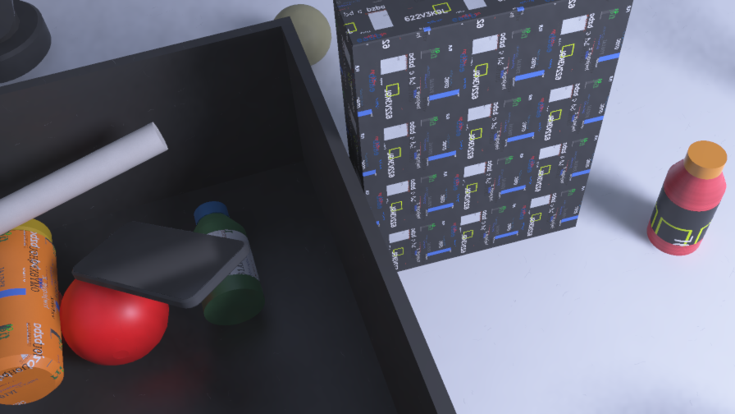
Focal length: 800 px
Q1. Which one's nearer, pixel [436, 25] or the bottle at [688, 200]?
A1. pixel [436, 25]

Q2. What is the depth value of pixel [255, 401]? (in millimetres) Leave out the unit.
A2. 632

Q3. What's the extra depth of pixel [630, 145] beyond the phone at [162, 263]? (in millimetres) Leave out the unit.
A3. 198

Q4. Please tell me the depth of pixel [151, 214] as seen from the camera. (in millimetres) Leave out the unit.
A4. 756

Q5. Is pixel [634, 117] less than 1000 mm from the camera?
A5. yes

